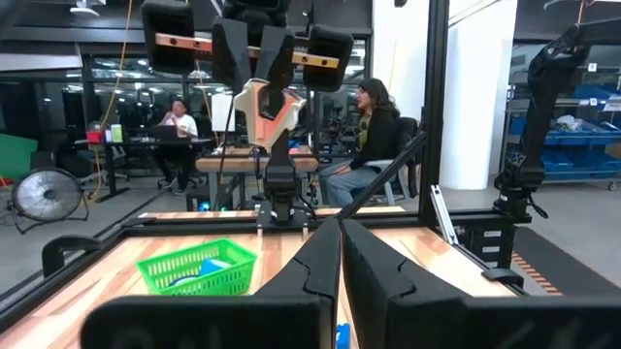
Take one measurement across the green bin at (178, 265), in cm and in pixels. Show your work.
True size ≈ 17.0 cm
Edge pixels: (138, 267), (252, 267)
Size in the image = 252 - 138 = 114 px
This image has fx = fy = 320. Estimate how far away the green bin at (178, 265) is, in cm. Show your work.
Depth = focal length * true size / size in the image = 320 * 17.0 / 114 = 47.7 cm
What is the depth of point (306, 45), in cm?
30.9
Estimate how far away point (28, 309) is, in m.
0.444
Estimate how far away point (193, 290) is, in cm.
43.6
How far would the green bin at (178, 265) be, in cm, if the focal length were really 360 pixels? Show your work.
Depth = focal length * true size / size in the image = 360 * 17.0 / 114 = 53.7 cm
